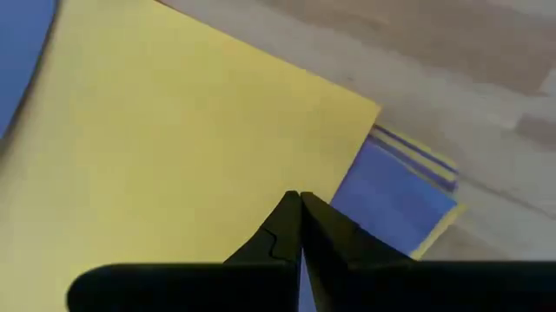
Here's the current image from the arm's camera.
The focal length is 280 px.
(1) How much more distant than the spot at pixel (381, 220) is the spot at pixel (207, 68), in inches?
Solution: 1.2
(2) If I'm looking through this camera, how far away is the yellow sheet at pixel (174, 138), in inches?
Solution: 6.6
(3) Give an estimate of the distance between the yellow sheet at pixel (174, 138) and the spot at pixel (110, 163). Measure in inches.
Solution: 2.0
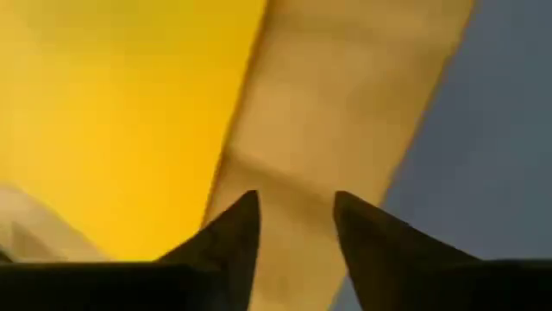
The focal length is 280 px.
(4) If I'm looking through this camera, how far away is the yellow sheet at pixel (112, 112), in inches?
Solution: 8.2
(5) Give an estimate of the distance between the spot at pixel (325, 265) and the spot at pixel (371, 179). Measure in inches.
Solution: 2.4
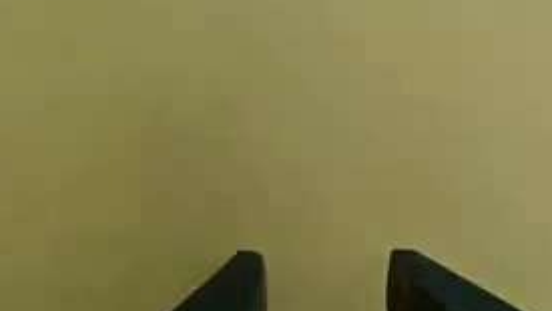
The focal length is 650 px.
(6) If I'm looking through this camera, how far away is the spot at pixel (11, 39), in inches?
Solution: 4.2
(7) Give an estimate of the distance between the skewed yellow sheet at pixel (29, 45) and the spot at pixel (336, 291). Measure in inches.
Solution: 2.7
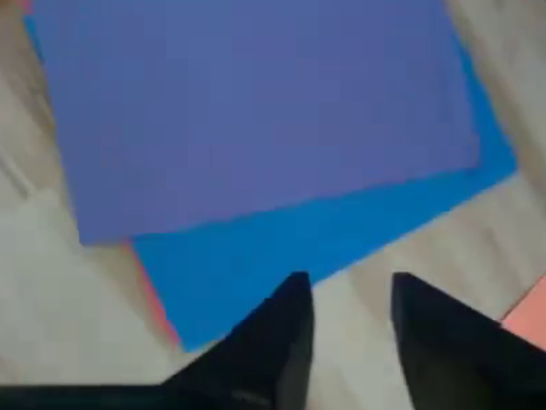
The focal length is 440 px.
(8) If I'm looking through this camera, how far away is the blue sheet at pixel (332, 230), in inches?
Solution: 12.6
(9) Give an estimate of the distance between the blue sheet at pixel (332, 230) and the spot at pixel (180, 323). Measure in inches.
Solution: 4.8
